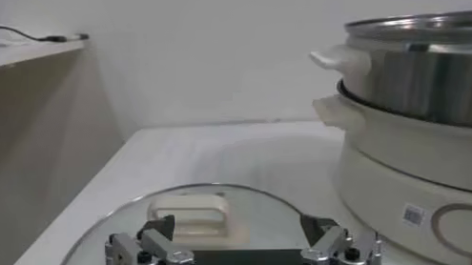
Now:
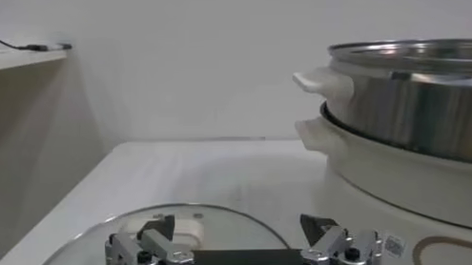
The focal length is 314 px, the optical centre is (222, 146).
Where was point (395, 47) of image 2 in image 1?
[412, 21]
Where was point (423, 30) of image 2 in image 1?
[441, 4]
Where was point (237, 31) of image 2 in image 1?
[250, 14]
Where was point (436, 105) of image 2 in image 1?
[454, 74]
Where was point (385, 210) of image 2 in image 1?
[404, 180]
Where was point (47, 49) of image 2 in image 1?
[65, 39]
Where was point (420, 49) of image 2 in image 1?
[438, 22]
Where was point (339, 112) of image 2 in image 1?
[356, 87]
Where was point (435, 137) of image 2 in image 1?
[453, 107]
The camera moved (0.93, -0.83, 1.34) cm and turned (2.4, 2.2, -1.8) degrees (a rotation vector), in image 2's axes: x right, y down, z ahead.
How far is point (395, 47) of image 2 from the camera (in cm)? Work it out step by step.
Match in image 1: (412, 21)
Lens distortion: small
With the camera's turn undone = (412, 21) rotated by (-2.4, -2.2, 1.8) degrees = (397, 44)
Shift in y = 44 - 47 = -3 px, too small to triangulate
Depth ≈ 42.2 cm
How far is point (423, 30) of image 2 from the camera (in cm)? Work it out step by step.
Match in image 1: (441, 4)
Lens distortion: small
With the camera's turn undone = (441, 4) rotated by (-2.4, -2.2, 1.8) degrees = (424, 29)
Shift in x = 424 - 423 = 1 px, too small to triangulate
Depth ≈ 61.1 cm
